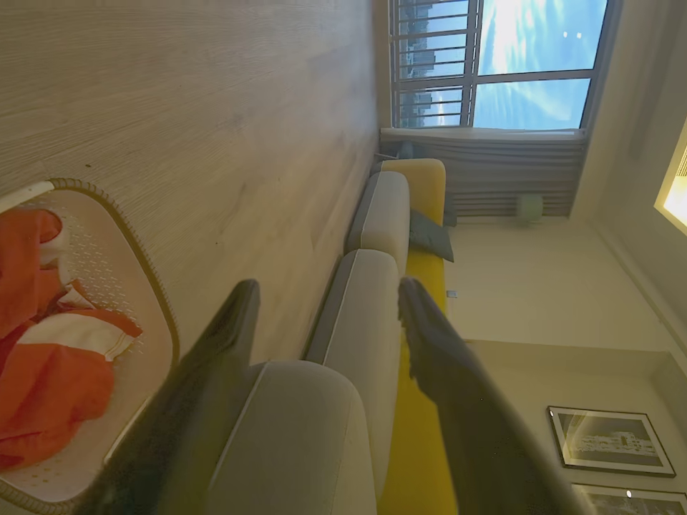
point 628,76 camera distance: 304.2 centimeters
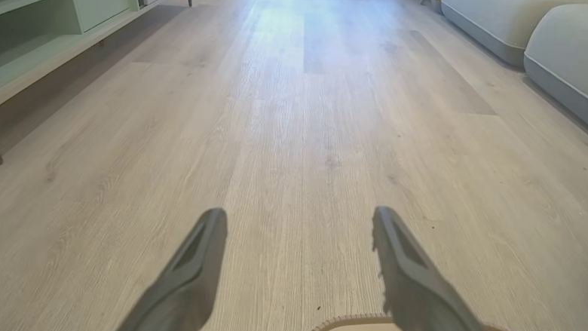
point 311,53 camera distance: 184.7 centimeters
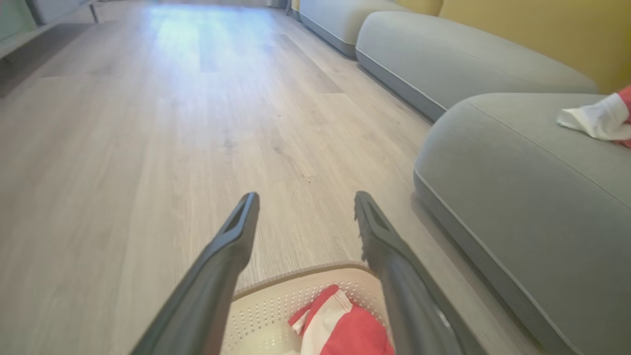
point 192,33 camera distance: 185.8 centimeters
